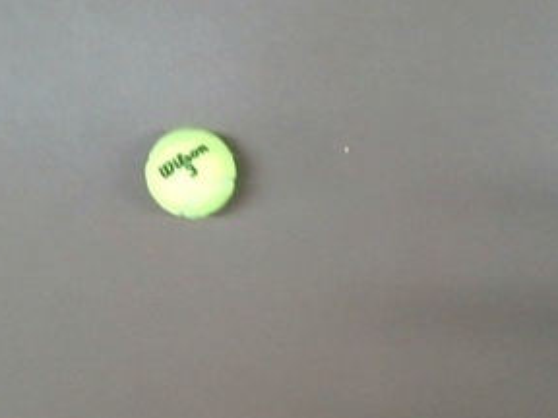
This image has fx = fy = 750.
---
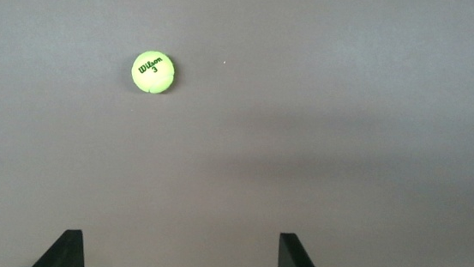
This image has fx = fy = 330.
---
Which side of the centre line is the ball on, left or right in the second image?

left

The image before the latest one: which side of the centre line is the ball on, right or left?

left

